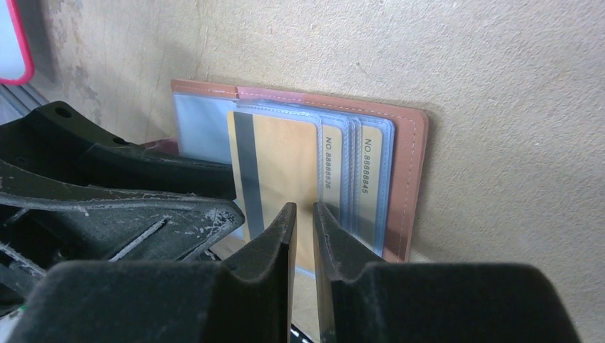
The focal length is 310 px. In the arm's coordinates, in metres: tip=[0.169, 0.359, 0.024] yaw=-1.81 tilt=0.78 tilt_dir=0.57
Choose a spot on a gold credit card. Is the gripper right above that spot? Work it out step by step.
Gold credit card: at (274, 142)
Going straight down, the gripper lands at: (314, 202)
Offset right in the picture: about -0.024 m
Offset up in the picture: about 0.027 m
Picture right, in the arm's axes = (cos(yaw), sin(yaw)) = (cos(-1.81), sin(-1.81)) = (-0.237, -0.972)
Picture up, in the arm's axes = (-sin(yaw), cos(yaw)) = (0.972, -0.237)
Move = offset right * picture right + offset up * picture up = -0.024 * (-0.237, -0.972) + 0.027 * (0.972, -0.237) = (0.032, 0.017) m
New position = tip + move = (0.169, 0.359) + (0.032, 0.017) = (0.201, 0.376) m
Distance to move = sqrt(0.032^2 + 0.017^2) = 0.036 m
Lined up (within 0.02 m)? 0.036 >= 0.02, so no
